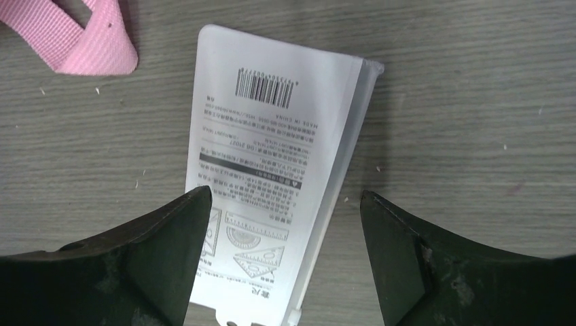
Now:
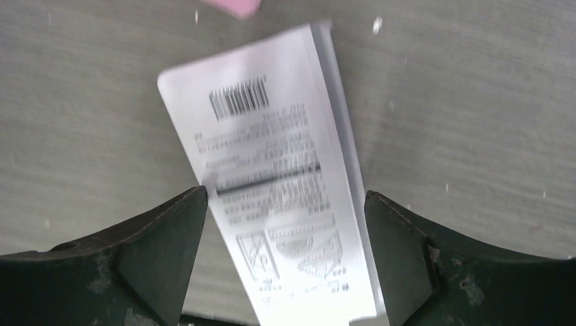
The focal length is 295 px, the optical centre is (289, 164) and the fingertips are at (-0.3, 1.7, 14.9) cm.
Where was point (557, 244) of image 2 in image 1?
[557, 202]
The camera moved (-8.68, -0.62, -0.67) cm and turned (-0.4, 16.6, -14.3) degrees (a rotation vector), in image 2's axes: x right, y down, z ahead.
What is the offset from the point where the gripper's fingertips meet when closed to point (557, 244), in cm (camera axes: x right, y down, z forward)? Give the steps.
Match in image 1: (557, 202)
Lens distortion: small
With the camera's turn undone = (557, 202) rotated by (0.4, -16.6, 14.3) degrees = (418, 238)
Disparity in x = 418 - 557 = -139 px
Pixels from centre = 418 - 289 = 129 px
Depth = (focal length × move right - pixels from centre × move ahead) / disparity = (295 × (-8.68) - 129 × (-0.67)) / (-139) = (-2560.6 - (-86.43)) / (-139) = -2474.17 / (-139) = 17.8 cm
Right of the camera ≈ 16.4 cm
Down from the camera ≈ 4.9 cm
Offset = (right, down, depth) - fingertips = (16.4, 4.9, 17.8) - (-0.3, 1.7, 14.9) = (16.7, 3.2, 2.9) cm
Between the fingers? no
